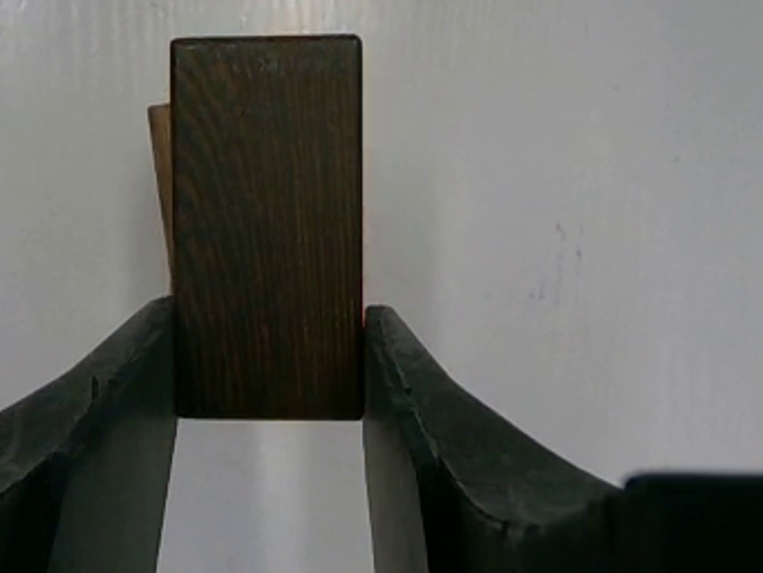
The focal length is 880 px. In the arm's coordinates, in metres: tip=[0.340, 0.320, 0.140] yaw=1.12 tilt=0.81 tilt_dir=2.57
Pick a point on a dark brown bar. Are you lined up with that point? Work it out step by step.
Dark brown bar: pixel (267, 220)
Going straight down, the gripper lands at: (270, 323)
Gap right in the picture: about -0.001 m
Gap up in the picture: about 0.018 m
Picture right, in the arm's axes = (cos(yaw), sin(yaw)) = (cos(1.12), sin(1.12)) = (0.436, 0.900)
Picture up, in the arm's axes = (-sin(yaw), cos(yaw)) = (-0.900, 0.436)
Move = gap right * picture right + gap up * picture up = -0.001 * (0.436, 0.900) + 0.018 * (-0.900, 0.436) = (-0.017, 0.007) m
Target = tip + move = (0.340, 0.320) + (-0.017, 0.007) = (0.323, 0.327) m
Distance to move = sqrt((-0.017)^2 + 0.007^2) = 0.018 m
Lined up (within 0.02 m)? 0.018 < 0.02, so yes
